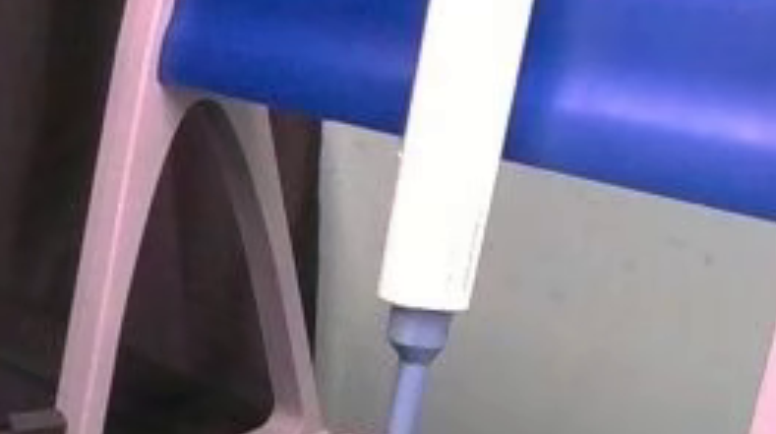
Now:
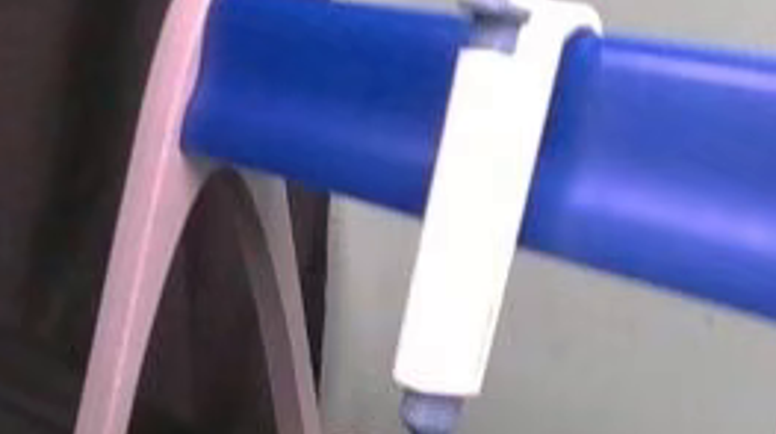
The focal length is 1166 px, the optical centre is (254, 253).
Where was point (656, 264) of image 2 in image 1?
[646, 168]
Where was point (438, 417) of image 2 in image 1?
[426, 336]
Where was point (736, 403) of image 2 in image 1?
[735, 341]
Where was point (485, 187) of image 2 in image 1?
[467, 94]
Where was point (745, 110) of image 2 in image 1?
[734, 3]
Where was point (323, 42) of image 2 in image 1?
out of view
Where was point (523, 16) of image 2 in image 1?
out of view
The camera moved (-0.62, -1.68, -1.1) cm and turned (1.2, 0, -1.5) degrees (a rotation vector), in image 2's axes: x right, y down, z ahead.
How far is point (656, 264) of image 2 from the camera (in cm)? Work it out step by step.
In image 1: (646, 168)
Lens distortion: small
Corrected for the turn = (646, 168) rotated by (-1.2, 0, 1.5) degrees = (647, 203)
Shift in y = 203 - 264 = -61 px
Pixels from centre = 203 - 253 = -50 px
Depth = (focal length × move down - pixels from centre × move ahead) / shift = (1166 × (-1.68) - (-50) × (-1.1)) / (-61) = (-1958.88 - 55) / (-61) = -2013.88 / (-61) = 33.0 cm
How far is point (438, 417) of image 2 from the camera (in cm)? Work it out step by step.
In image 1: (426, 336)
Lens distortion: small
Corrected for the turn = (426, 336) rotated by (-1.2, 0, 1.5) degrees = (424, 365)
Shift in y = 365 - 417 = -52 px
Pixels from centre = 365 - 253 = 112 px
Depth = (focal length × move down - pixels from centre × move ahead) / shift = (1166 × (-1.68) - 112 × (-1.1)) / (-52) = (-1958.88 - (-123.2)) / (-52) = -1835.68 / (-52) = 35.3 cm
